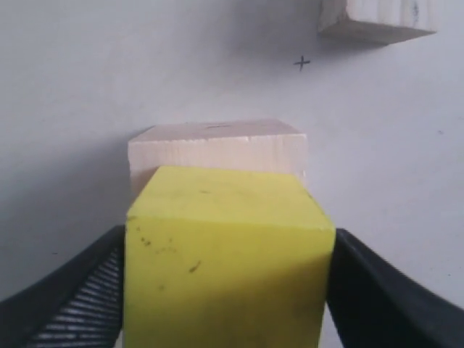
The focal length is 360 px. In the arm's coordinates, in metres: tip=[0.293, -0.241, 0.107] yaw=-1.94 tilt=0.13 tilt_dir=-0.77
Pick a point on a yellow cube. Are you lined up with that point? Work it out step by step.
Yellow cube: pixel (229, 248)
Going straight down, the gripper lands at: (235, 252)
Gap right in the image ≈ -0.003 m
Gap up in the image ≈ 0.010 m
Image right, in the arm's axes = (cos(yaw), sin(yaw)) = (cos(-1.94), sin(-1.94)) = (-0.361, -0.933)
Image up, in the arm's axes = (-sin(yaw), cos(yaw)) = (0.933, -0.361)
Move = gap right × image right + gap up × image up = -0.003 × (-0.361, -0.933) + 0.010 × (0.933, -0.361) = (0.010, -0.001) m
Target = tip + move = (0.293, -0.241) + (0.010, -0.001) = (0.303, -0.242) m
Distance to move = √(0.010² + (-0.001)²) = 0.010 m
Lined up (within 0.02 m)? 0.010 < 0.02, so yes
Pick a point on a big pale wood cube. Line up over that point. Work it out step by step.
Big pale wood cube: pixel (262, 145)
Going straight down, the gripper lands at: (235, 252)
Gap right in the image ≈ 0.014 m
Gap up in the image ≈ 0.027 m
Image right, in the arm's axes = (cos(yaw), sin(yaw)) = (cos(-1.94), sin(-1.94)) = (-0.361, -0.933)
Image up, in the arm's axes = (-sin(yaw), cos(yaw)) = (0.933, -0.361)
Move = gap right × image right + gap up × image up = 0.014 × (-0.361, -0.933) + 0.027 × (0.933, -0.361) = (0.020, -0.023) m
Target = tip + move = (0.293, -0.241) + (0.020, -0.023) = (0.313, -0.264) m
Distance to move = √(0.020² + (-0.023)²) = 0.030 m
Lined up before moving (within 0.02 m)? 0.030 ≥ 0.02, so no
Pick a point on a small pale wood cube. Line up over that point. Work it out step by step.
Small pale wood cube: pixel (386, 22)
Going straight down, the gripper lands at: (235, 252)
Gap right in the image ≈ 0.078 m
Gap up in the image ≈ 0.083 m
Image right, in the arm's axes = (cos(yaw), sin(yaw)) = (cos(-1.94), sin(-1.94)) = (-0.361, -0.933)
Image up, in the arm's axes = (-sin(yaw), cos(yaw)) = (0.933, -0.361)
Move = gap right × image right + gap up × image up = 0.078 × (-0.361, -0.933) + 0.083 × (0.933, -0.361) = (0.049, -0.103) m
Target = tip + move = (0.293, -0.241) + (0.049, -0.103) = (0.342, -0.344) m
Distance to move = √(0.049² + (-0.103)²) = 0.114 m
Lined up before moving (within 0.02 m)? 0.114 ≥ 0.02, so no
